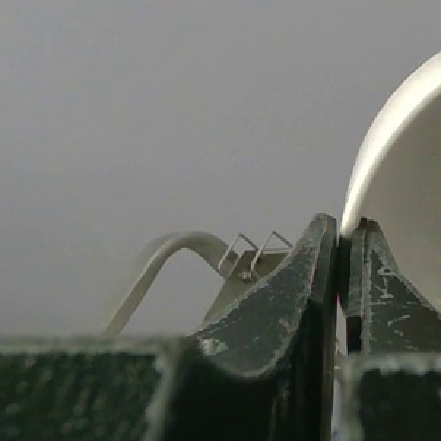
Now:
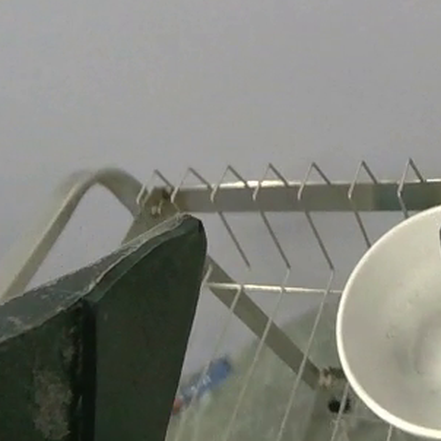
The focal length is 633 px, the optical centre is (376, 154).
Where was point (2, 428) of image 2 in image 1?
on the gripper
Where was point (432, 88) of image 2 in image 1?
out of view
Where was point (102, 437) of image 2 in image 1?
on the gripper
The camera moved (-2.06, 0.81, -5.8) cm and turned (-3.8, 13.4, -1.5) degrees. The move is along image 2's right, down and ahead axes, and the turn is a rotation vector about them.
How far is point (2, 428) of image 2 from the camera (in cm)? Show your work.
Same point in image 1: it moves with the camera, so can't triangulate
Depth by eye ≈ 6.9 cm
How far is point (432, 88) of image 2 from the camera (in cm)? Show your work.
Same point in image 1: out of view, so can't triangulate
Depth by eye ≈ 64.8 cm
